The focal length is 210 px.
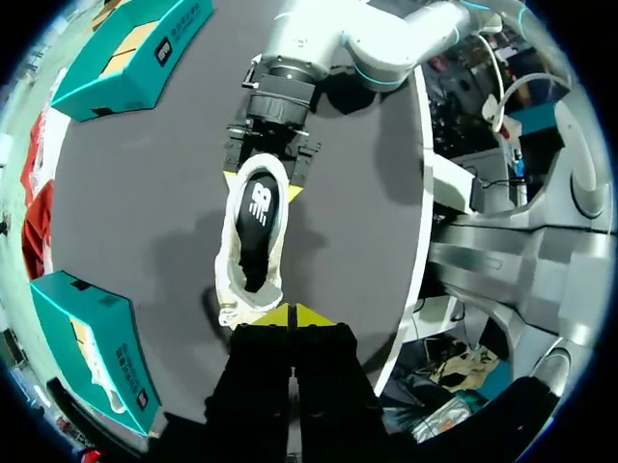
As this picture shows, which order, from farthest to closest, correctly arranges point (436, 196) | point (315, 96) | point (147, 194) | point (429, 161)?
point (436, 196) → point (429, 161) → point (315, 96) → point (147, 194)

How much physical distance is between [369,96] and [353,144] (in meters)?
0.14

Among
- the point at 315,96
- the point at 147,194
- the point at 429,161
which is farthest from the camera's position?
the point at 429,161

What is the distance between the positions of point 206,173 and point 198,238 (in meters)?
0.12

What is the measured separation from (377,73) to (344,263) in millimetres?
342

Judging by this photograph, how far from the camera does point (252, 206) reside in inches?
11.94

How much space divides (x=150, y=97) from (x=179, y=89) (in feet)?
0.22

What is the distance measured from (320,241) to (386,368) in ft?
1.39

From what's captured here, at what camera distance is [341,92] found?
0.36 metres

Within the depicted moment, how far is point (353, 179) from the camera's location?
14.67 inches

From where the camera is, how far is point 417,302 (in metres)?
0.69

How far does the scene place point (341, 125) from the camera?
0.36 metres

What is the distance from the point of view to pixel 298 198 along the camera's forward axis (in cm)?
35.4

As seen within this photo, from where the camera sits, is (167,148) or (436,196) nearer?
(167,148)

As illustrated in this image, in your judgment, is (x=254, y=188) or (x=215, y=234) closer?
(x=254, y=188)

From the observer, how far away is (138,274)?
0.981 feet

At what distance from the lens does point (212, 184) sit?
1.056 ft

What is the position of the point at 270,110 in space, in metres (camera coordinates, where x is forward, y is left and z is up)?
(0.180, 0.032, 0.122)

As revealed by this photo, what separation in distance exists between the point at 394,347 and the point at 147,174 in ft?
2.26

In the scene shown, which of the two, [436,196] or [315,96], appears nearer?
[315,96]

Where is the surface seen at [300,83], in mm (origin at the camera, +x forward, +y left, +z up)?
(206, 2, 183)

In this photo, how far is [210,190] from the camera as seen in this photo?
0.32 metres

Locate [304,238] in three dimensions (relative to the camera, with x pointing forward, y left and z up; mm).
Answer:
(361, -5, -14)
